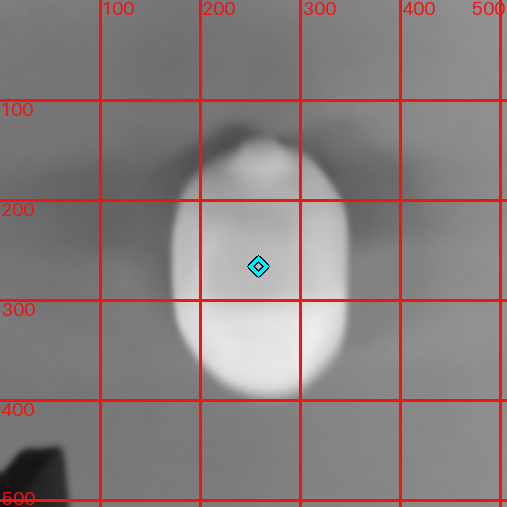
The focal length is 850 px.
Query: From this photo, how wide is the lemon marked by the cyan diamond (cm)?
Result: 5.7 centimetres, roughly.
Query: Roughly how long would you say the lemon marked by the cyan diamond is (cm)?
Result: It's 8.8 centimetres long.
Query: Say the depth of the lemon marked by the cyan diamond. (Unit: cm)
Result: Depth: 26.2 centimetres.
